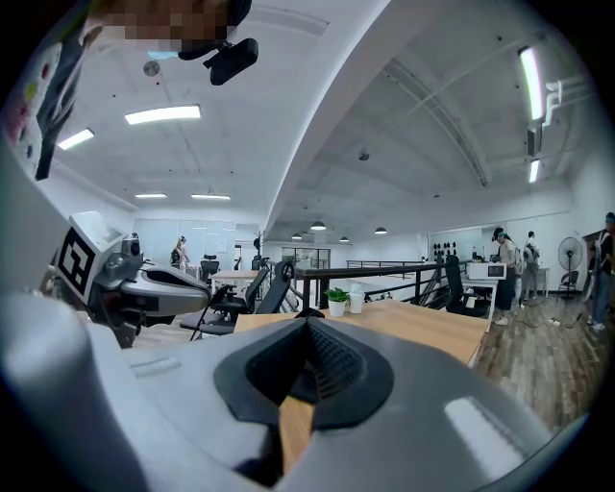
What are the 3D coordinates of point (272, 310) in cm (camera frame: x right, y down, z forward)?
(-25.0, 46.5, 96.5)

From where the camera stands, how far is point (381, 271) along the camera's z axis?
137.0 cm

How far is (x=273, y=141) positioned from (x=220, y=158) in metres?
1.66

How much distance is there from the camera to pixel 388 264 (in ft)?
20.00

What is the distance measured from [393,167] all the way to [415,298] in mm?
3669

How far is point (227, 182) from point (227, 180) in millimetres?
102

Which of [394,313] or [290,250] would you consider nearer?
[394,313]

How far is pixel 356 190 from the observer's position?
5.09 meters

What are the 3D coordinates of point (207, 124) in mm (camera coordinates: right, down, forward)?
(-2114, -2551, 2142)

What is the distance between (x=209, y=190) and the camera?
4713 millimetres

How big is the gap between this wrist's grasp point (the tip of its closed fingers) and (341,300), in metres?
0.81

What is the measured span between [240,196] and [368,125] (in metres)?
4.93

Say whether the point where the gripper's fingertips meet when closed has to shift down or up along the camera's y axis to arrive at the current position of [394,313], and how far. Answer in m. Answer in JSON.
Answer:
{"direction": "down", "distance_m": 0.396}

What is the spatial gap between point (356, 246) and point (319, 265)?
2.05 meters

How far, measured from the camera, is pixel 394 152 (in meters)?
2.93

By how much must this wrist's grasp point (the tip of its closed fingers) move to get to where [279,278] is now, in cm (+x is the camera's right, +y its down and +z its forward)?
(-24.0, 23.0, 111.8)

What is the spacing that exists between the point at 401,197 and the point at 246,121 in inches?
232.61

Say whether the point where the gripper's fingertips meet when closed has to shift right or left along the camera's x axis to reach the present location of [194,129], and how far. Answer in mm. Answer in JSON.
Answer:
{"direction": "left", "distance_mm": 2468}

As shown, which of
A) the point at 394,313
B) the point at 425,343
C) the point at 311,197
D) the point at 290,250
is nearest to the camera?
the point at 425,343

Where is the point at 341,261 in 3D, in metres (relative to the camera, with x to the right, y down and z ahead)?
(1.604, 0.772, 6.710)

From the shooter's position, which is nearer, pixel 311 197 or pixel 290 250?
pixel 311 197

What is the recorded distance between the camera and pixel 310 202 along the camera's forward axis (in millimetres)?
5937

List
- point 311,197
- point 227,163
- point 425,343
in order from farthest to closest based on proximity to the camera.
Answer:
point 311,197
point 227,163
point 425,343

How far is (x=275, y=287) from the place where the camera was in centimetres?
121.7

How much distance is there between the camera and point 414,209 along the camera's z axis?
5.54 metres

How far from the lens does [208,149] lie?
290.1 cm

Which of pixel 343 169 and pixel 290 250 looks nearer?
pixel 343 169
